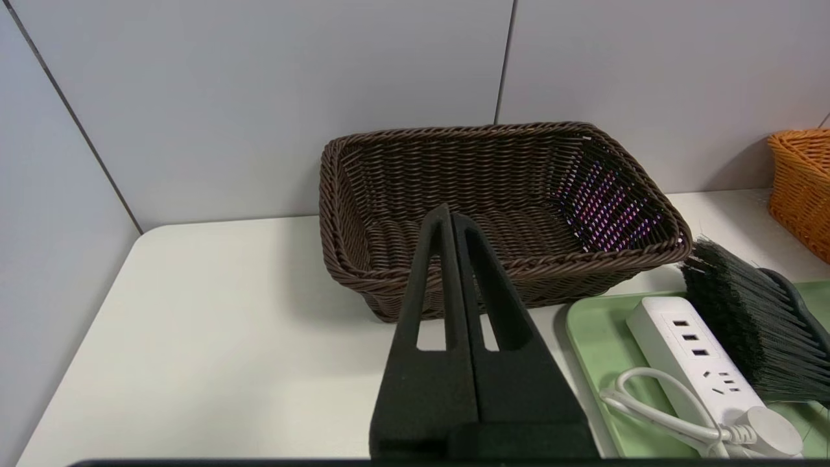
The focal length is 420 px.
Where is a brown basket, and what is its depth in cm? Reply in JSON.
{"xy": [506, 194], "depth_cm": 48.2}
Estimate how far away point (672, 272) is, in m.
0.436
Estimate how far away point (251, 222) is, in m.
0.490
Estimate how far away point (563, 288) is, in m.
0.367
